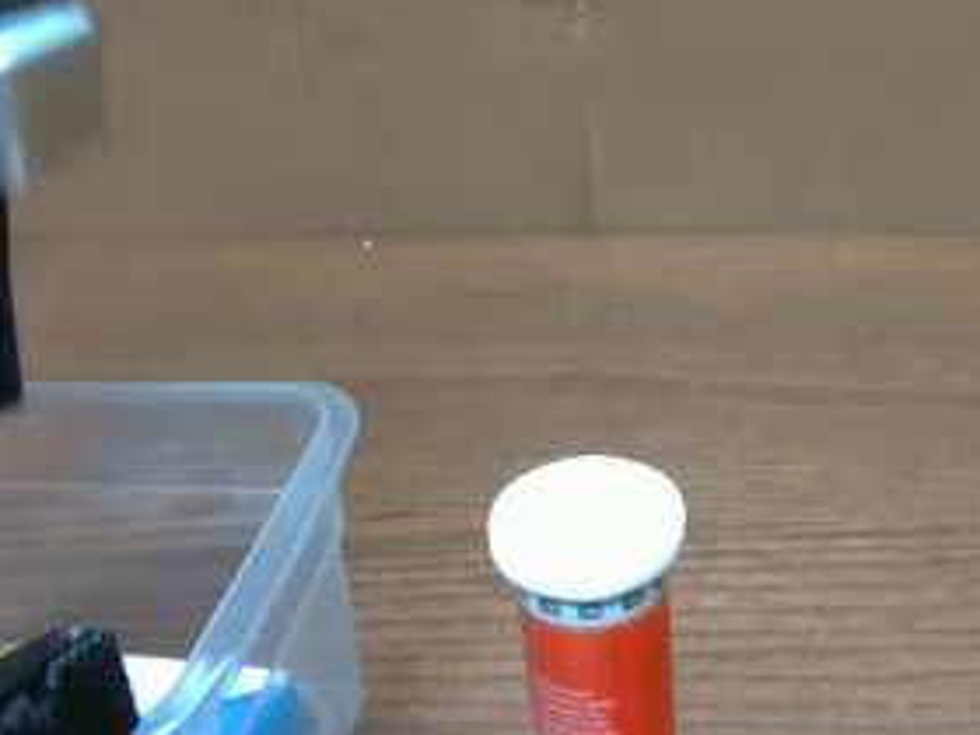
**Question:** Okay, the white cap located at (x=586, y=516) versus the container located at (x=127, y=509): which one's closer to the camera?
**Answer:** The white cap.

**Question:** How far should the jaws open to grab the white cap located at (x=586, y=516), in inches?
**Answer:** 1.3 inches.

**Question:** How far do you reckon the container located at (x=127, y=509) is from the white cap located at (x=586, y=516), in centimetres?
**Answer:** 20.4 centimetres.

